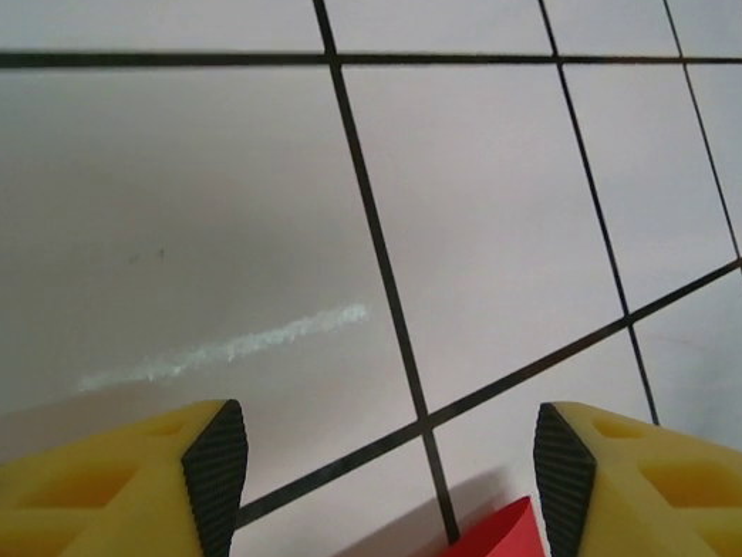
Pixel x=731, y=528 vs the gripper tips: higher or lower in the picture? In the picture, pixel x=731, y=528 appears lower than the gripper tips.
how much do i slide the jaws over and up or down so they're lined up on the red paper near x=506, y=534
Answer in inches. 1 inch to the right / 2 inches down.
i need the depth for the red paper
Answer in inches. 5 inches.
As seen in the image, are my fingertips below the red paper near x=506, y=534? No.
